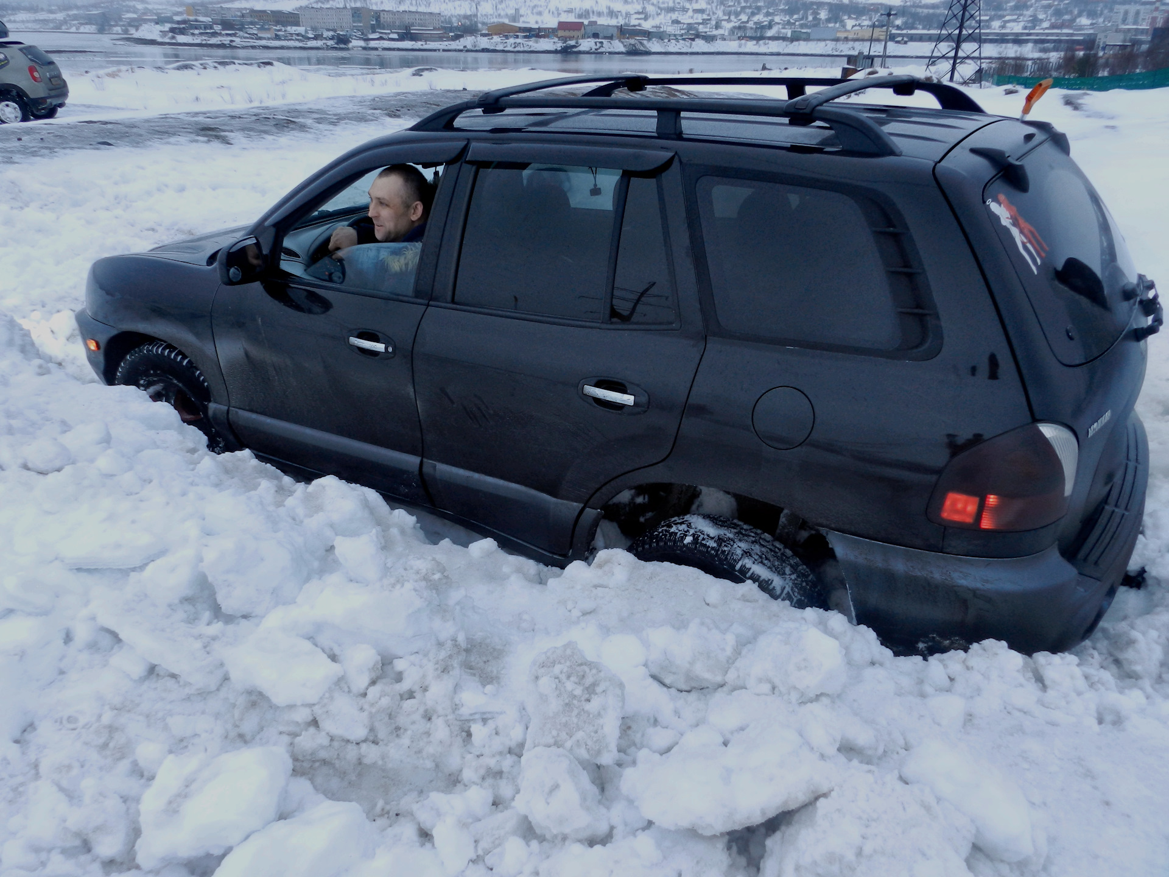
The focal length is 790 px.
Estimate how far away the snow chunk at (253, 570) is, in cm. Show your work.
Edges: (200, 567), (307, 567)
Actual size: about 33.9 cm
Size in the image = 307 - 200 = 107 px
Depth = focal length * actual size / size in the image = 790 * 33.9 / 107 = 250.3 cm
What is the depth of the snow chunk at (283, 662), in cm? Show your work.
Edges: (238, 645), (325, 692)
Actual size: about 27.7 cm
Size in the image = sqrt((325 - 238)^2 + (692 - 645)^2) = 99 px
Depth = focal length * actual size / size in the image = 790 * 27.7 / 99 = 221.0 cm
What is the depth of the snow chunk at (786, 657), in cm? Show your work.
Edges: (737, 659), (845, 684)
Actual size: about 30.5 cm
Size in the image = sqrt((845 - 737)^2 + (684 - 659)^2) = 111 px
Depth = focal length * actual size / size in the image = 790 * 30.5 / 111 = 217.1 cm
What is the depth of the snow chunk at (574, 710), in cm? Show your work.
Edges: (575, 643), (576, 758)
Actual size: about 30.9 cm
Size in the image = sqrt((576 - 575)^2 + (758 - 643)^2) = 115 px
Depth = focal length * actual size / size in the image = 790 * 30.9 / 115 = 212.3 cm
